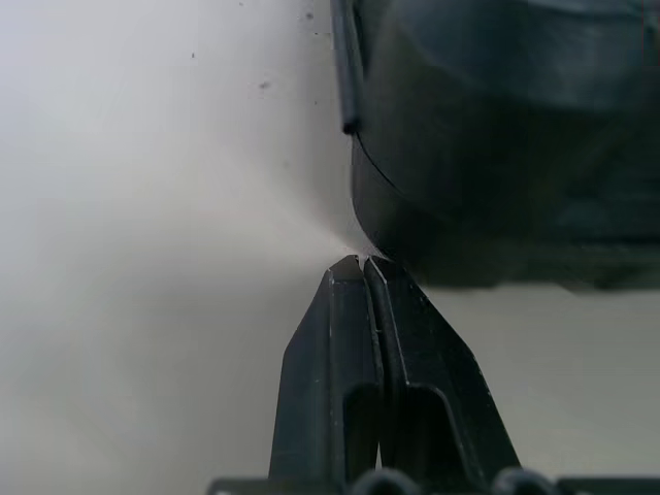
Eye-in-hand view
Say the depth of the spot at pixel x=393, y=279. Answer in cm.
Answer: About 7.5 centimeters.
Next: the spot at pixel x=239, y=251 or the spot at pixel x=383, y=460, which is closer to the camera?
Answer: The spot at pixel x=383, y=460.
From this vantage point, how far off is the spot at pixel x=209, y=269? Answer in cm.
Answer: About 10.0 centimeters.
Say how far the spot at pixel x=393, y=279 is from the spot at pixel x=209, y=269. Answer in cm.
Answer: About 4.7 centimeters.
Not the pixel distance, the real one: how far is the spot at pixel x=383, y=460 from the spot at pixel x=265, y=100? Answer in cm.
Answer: About 9.7 centimeters.
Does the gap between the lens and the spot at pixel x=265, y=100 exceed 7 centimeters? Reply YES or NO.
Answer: YES.
